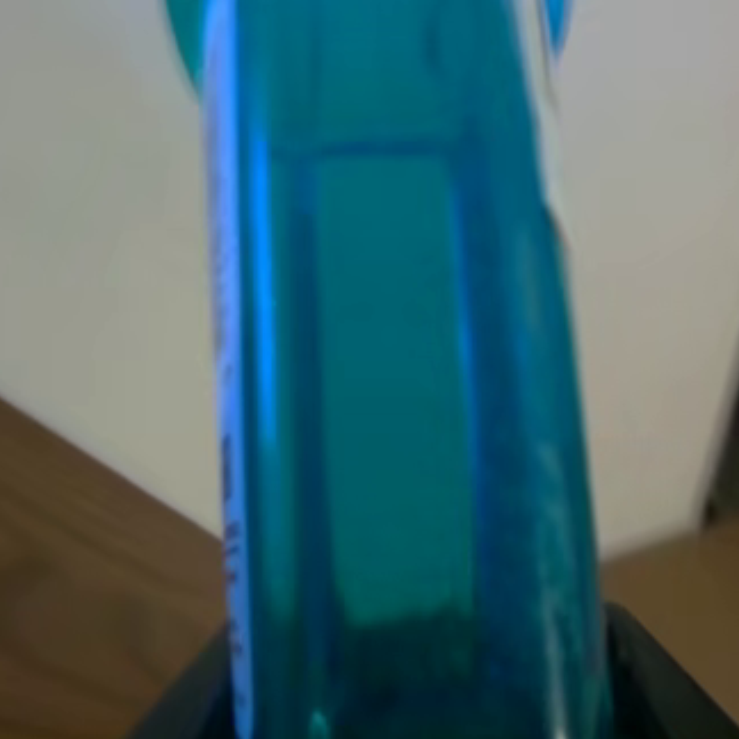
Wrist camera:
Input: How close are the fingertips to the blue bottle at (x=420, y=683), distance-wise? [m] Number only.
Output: 0.036
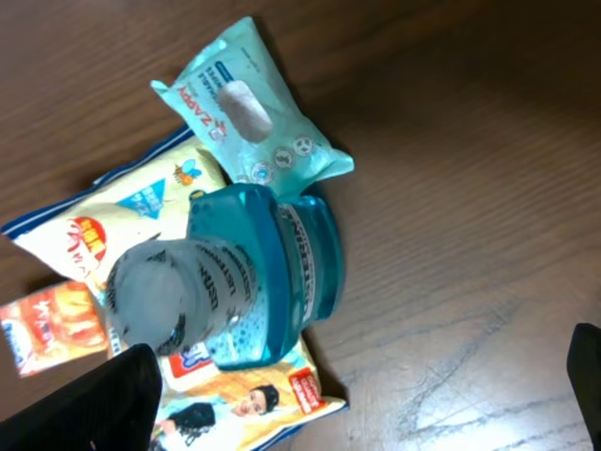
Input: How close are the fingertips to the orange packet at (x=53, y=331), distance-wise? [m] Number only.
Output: 0.275
